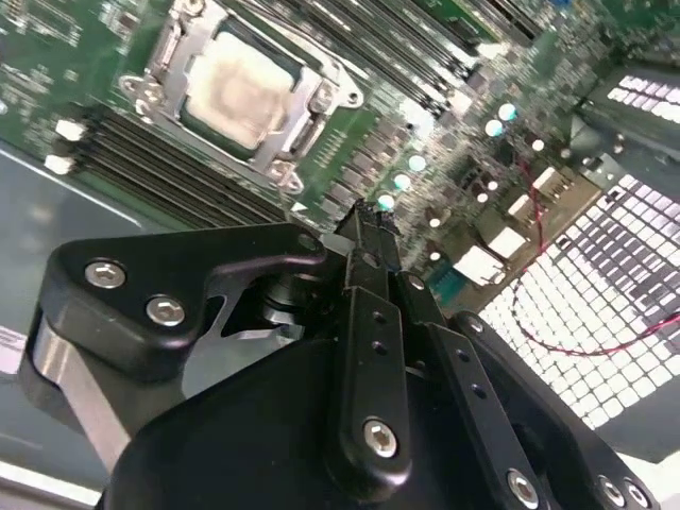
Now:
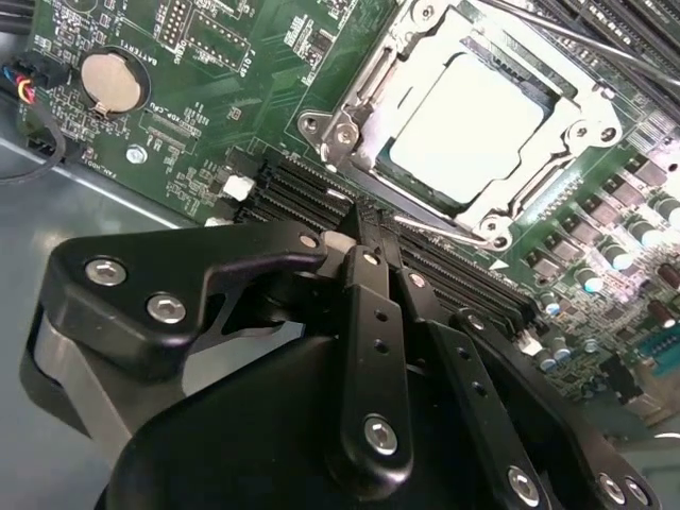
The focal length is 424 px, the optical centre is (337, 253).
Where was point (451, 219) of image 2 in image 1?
[246, 164]
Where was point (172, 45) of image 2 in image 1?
[17, 19]
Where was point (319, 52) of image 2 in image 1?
[127, 29]
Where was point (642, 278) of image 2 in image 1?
[414, 220]
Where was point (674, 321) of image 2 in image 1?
[439, 255]
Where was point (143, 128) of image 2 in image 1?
[1, 84]
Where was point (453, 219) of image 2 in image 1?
[247, 164]
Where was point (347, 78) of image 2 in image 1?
[149, 49]
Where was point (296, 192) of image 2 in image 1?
[125, 140]
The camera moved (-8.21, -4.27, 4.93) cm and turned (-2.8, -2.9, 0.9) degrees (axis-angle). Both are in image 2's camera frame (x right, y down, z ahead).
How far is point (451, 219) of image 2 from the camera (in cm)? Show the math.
In image 1: (246, 164)
Lens distortion: small
Corrected for the turn = (246, 164) rotated by (2.8, 2.9, -0.9) degrees = (266, 144)
Disparity in x = 266 − 451 = -185 px
Pixels from centre = 266 − 337 = -71 px
Depth = (focal length × move right − pixels from centre × move ahead) ÷ disparity = (424 × (-8.21) − (-71) × 4.93) ÷ (-185) = (-3481.04 − (-350.03)) ÷ (-185) = -3131.01 ÷ (-185) = 16.9 cm
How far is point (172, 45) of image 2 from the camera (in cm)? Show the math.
In image 1: (17, 19)
Lens distortion: small
Corrected for the turn = (17, 19) rotated by (2.8, 2.9, -0.9) degrees = (38, 5)
Disparity in x = 38 − 172 = -134 px
Pixels from centre = 38 − 337 = -299 px
Depth = (focal length × move right − pixels from centre × move ahead) ÷ disparity = (424 × (-8.21) − (-299) × 4.93) ÷ (-134) = (-3481.04 − (-1474.07)) ÷ (-134) = -2006.97 ÷ (-134) = 15.0 cm
